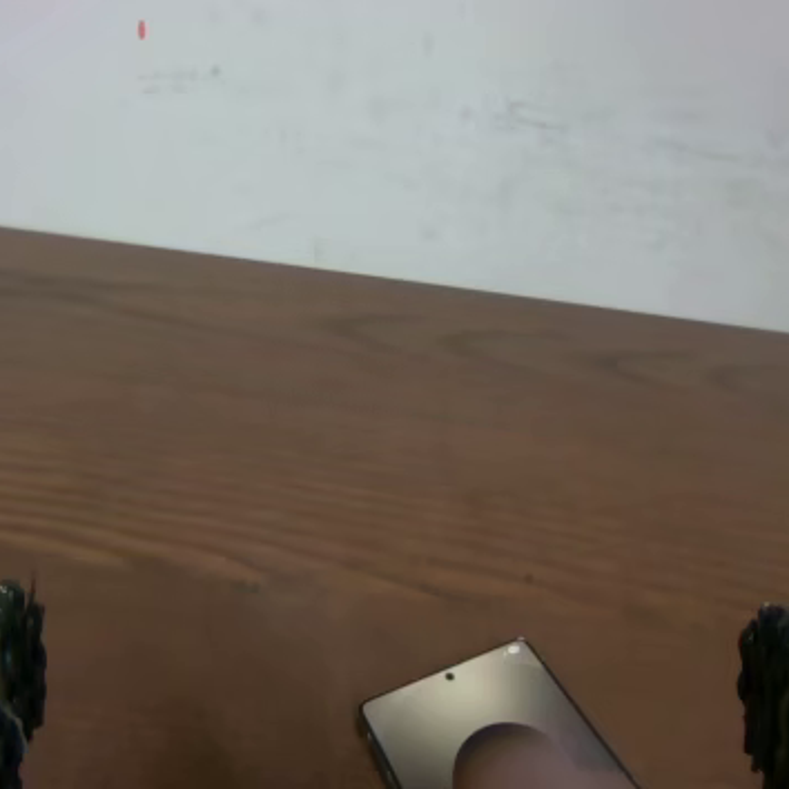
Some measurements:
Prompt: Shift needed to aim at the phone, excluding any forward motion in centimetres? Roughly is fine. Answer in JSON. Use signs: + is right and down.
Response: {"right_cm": 3, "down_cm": 15}

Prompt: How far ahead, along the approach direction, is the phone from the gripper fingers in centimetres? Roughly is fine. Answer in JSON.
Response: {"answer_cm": 11}

